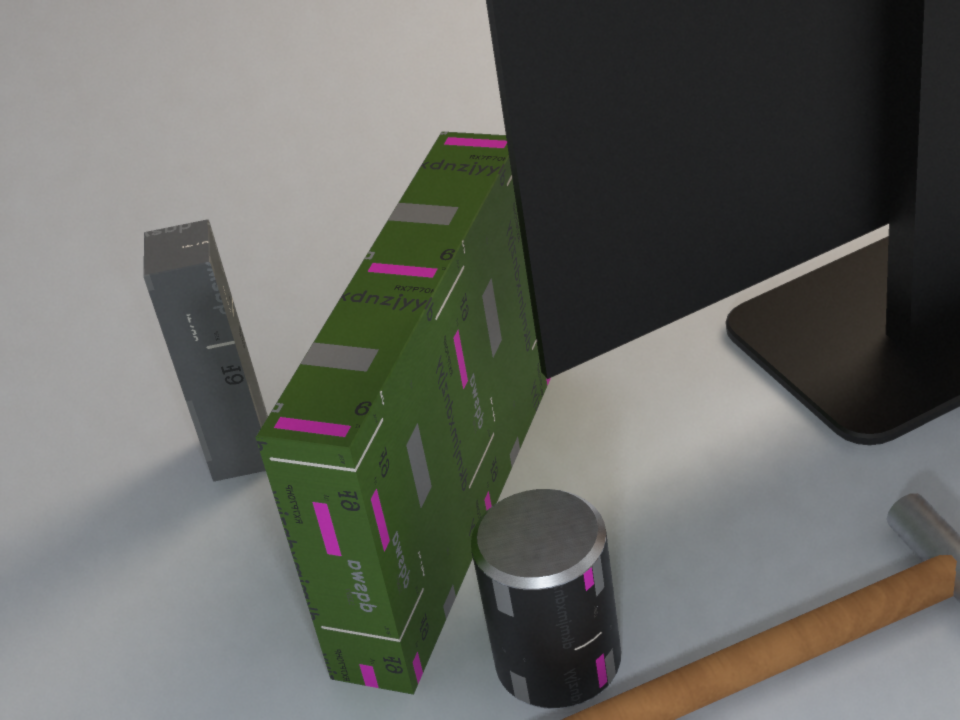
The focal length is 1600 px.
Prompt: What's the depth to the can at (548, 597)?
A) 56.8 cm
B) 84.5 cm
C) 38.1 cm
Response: B

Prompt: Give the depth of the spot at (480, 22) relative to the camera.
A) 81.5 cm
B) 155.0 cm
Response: B

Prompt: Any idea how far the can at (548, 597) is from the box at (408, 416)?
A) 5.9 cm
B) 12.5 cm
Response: B

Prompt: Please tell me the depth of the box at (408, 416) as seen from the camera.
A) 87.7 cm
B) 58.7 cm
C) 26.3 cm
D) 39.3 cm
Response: A

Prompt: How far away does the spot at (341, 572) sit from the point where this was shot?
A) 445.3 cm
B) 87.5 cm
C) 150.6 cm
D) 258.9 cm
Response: B

